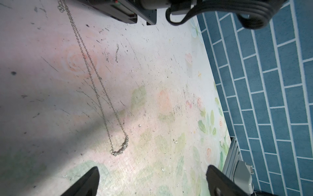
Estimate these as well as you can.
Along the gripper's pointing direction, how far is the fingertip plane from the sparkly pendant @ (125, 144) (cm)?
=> 5 cm in the pointing direction.
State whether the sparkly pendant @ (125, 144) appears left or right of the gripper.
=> Looks like left.
